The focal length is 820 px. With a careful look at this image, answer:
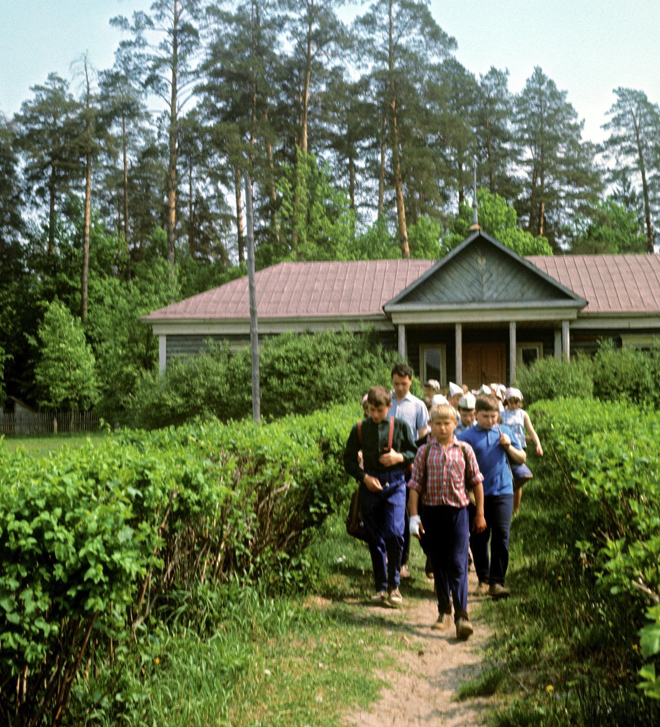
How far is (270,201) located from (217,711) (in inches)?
1514

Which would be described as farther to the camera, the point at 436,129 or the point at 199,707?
the point at 436,129

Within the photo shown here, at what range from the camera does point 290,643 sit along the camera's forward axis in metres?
5.38

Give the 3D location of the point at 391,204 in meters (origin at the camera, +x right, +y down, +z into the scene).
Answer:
(3.15, -8.17, 41.63)

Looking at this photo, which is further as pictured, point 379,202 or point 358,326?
point 379,202

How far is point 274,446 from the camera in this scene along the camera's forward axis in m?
6.39

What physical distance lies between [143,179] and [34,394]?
43.6ft

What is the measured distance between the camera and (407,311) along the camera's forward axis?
23.9 meters

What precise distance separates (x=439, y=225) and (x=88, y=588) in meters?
39.6

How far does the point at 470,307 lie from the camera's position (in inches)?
934

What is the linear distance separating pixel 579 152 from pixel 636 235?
594 cm

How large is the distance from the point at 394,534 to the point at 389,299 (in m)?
20.2

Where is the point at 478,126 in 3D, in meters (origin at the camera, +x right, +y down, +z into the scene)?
(8.69, -13.87, 47.11)

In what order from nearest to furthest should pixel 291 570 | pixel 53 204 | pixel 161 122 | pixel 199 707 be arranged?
pixel 199 707, pixel 291 570, pixel 161 122, pixel 53 204

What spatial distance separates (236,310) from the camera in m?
26.0

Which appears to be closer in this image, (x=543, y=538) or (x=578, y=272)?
(x=543, y=538)

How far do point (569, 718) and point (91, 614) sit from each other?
2.25 m

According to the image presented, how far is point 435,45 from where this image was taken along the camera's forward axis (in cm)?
3917

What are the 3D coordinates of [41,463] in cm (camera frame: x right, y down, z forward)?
(-146, 50, 421)

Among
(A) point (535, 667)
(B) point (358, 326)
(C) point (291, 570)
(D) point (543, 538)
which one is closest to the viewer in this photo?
(A) point (535, 667)

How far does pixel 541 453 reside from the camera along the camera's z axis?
866 cm

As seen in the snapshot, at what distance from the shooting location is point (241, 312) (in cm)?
2572

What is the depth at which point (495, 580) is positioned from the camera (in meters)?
6.94
